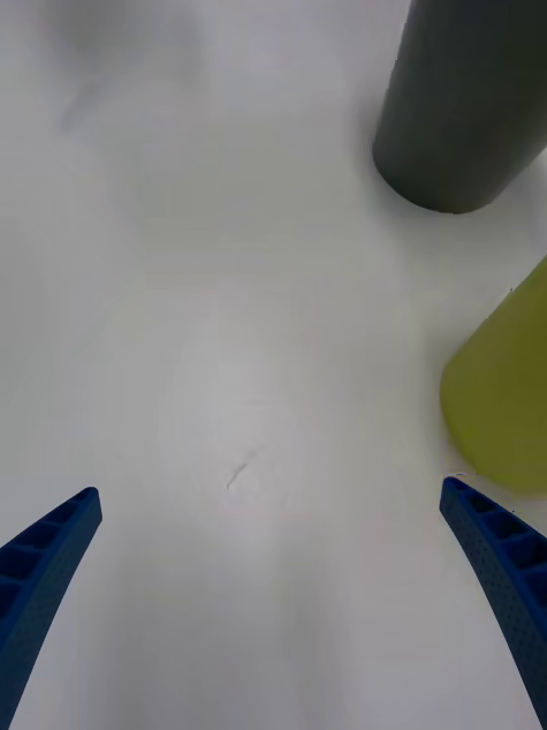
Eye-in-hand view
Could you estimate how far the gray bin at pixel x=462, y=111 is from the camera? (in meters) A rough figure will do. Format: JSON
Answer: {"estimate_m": 0.38}
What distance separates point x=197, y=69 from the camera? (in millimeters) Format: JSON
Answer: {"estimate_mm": 520}
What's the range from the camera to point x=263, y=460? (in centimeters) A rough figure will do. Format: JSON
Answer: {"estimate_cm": 37}
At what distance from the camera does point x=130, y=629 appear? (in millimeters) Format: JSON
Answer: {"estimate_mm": 311}
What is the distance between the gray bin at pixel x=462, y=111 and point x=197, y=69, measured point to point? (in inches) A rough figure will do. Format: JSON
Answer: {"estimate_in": 12}
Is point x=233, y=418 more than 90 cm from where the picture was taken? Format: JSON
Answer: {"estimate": false}
